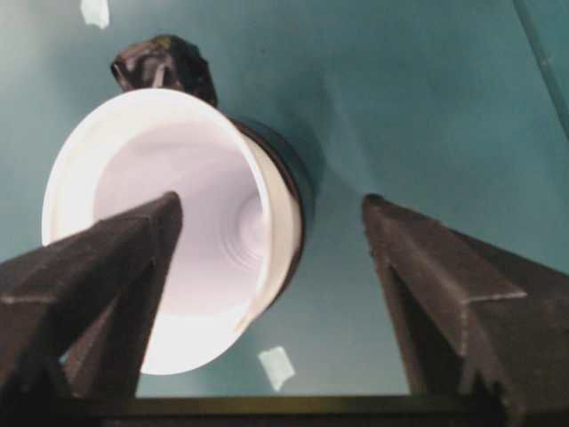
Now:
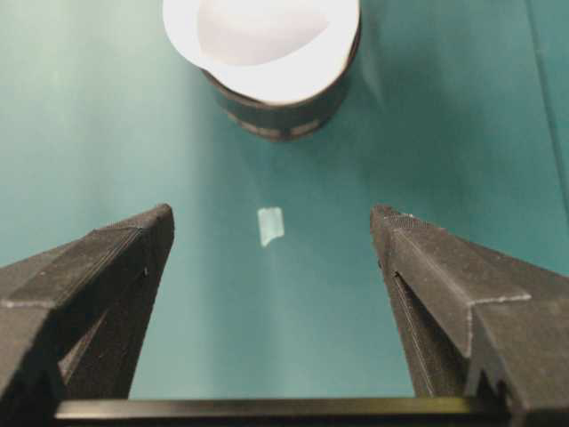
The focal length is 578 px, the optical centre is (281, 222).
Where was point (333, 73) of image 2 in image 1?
[285, 270]
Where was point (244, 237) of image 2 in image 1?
[254, 388]
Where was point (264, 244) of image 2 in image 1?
[277, 388]
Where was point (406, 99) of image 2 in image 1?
[389, 180]
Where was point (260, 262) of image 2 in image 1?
hidden
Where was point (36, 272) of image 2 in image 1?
on the gripper
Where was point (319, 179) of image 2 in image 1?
[315, 304]
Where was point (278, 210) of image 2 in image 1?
[281, 349]
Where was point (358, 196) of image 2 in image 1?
[365, 311]
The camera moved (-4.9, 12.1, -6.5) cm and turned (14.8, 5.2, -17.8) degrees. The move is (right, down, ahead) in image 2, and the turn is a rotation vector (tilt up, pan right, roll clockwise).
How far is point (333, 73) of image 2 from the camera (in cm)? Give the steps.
Same point in image 1: (285, 270)
Lens distortion: small
Corrected for the turn = (285, 270) rotated by (-14.8, -5.2, 17.8) degrees = (192, 416)
Parallax in y = 416 - 73 = 343 px
Pixels from centre = 416 - 222 = 194 px
Depth = (focal length * move down - pixels from centre * move ahead) / parallax = (578 * 12.1 - 194 * (-6.5)) / 343 = (6993.8 - (-1261)) / 343 = 8254.8 / 343 = 24.1 cm
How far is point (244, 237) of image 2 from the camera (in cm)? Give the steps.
Same point in image 1: (254, 388)
Lens distortion: small
Corrected for the turn = (254, 388) rotated by (-14.8, -5.2, 17.8) degrees = (114, 540)
Parallax in y = 540 - 237 = 303 px
Pixels from centre = 540 - 222 = 318 px
Depth = (focal length * move down - pixels from centre * move ahead) / parallax = (578 * 12.1 - 318 * (-6.5)) / 303 = (6993.8 - (-2067)) / 303 = 9060.8 / 303 = 29.9 cm
